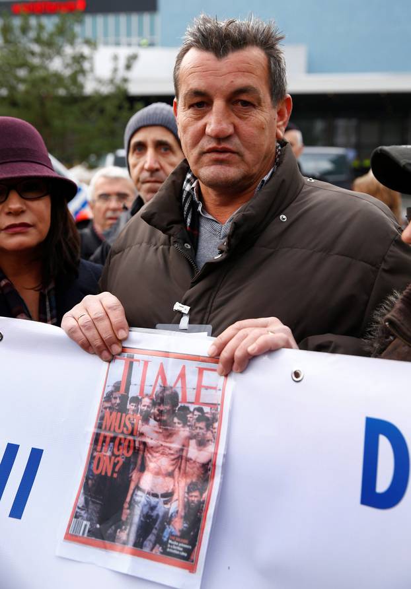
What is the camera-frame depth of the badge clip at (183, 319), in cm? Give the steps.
Edges: (181, 303), (180, 330)
True span across the view ≈ 8.0 cm
Span in the image = sqrt((181 - 180)^2 + (330 - 303)^2) = 27 px
Focal length ≈ 650 px
Depth = focal length * true span / span in the image = 650 * 8.0 / 27 = 192.6 cm
